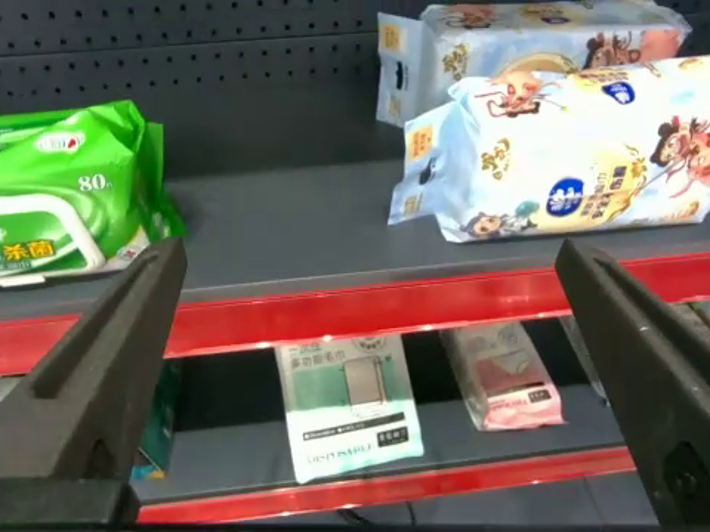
The Euclidean distance from the green wipes pack near (8, 200) to the point at (167, 215) measures 10 cm.
Relative to the camera, the point at (692, 380) sits at a depth of 9 cm.
Checking the point at (610, 312) against the green wipes pack near (8, 200), the farther from the camera turns out to be the green wipes pack near (8, 200).
Out of the point at (395, 454) and the point at (167, 215), closest to the camera is the point at (167, 215).
The 3D distance between the point at (515, 334) and the point at (6, 80) comes to 70 cm.
